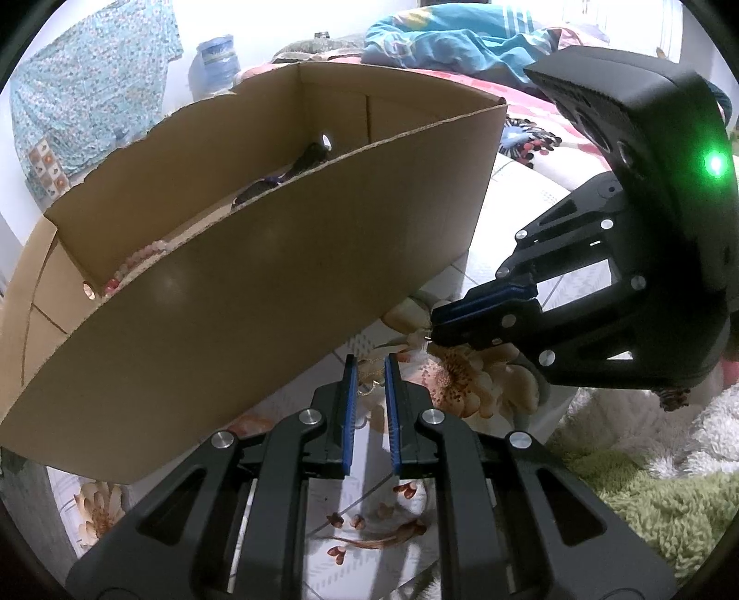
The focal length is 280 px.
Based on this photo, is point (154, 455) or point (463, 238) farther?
point (463, 238)

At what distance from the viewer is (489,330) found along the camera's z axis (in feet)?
0.417

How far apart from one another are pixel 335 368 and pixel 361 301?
0.044m

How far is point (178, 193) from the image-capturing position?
214mm

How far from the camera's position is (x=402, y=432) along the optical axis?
75 millimetres

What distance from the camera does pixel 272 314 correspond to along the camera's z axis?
9.6 centimetres

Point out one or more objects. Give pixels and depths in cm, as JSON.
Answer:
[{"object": "flowered bedspread", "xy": [467, 383], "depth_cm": 14.4}]

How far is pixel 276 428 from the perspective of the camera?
2.81 inches

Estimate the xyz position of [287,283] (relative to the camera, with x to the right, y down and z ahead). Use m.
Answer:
(-0.028, -0.003, 0.091)

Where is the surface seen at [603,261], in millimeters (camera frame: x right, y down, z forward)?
(183, -26, 168)

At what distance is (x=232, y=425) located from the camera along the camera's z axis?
0.433 ft

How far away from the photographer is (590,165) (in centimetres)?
22.8

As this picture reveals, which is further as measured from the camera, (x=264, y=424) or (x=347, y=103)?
(x=347, y=103)

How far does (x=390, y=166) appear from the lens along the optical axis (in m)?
0.084

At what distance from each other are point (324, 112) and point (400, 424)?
265mm

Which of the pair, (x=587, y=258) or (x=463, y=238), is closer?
(x=587, y=258)

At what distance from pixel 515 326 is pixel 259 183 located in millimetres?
240

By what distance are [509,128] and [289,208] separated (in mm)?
319
